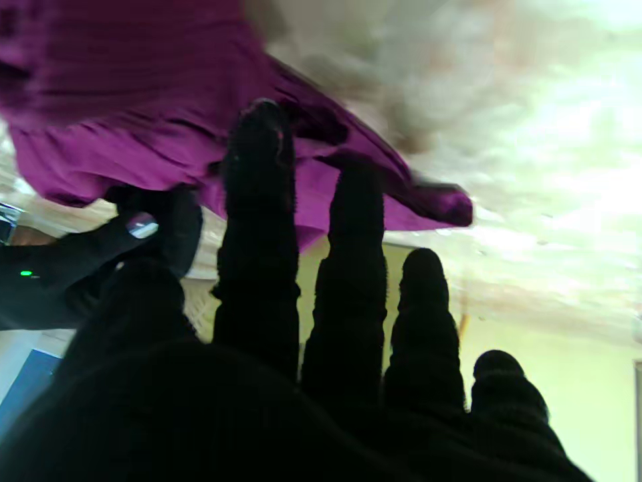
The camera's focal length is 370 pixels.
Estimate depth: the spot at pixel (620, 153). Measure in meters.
Somewhere near 0.132 meters.

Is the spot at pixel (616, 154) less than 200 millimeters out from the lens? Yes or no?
Yes.

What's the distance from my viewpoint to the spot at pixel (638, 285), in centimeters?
Around 26.6 centimeters.

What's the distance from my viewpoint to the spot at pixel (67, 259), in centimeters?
Roughly 21.8 centimeters.

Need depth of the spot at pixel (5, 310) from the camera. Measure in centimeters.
22.2 centimeters from the camera.

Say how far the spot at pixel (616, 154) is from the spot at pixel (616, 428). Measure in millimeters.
I get 625 millimeters.

